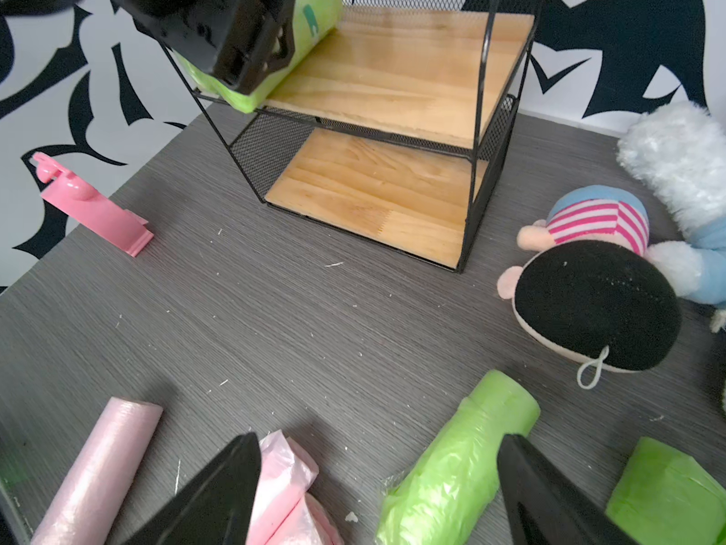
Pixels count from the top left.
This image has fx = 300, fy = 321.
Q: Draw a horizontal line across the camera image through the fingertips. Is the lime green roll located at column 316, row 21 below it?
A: no
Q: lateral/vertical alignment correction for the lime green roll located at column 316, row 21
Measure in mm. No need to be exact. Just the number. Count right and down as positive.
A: (-61, -153)
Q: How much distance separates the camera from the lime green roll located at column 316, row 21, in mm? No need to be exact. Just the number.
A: 264
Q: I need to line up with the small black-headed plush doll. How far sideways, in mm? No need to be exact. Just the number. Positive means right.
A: 151
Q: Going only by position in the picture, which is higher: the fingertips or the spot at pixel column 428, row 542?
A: the fingertips
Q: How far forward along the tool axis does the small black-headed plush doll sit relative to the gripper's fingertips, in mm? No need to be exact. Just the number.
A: 126
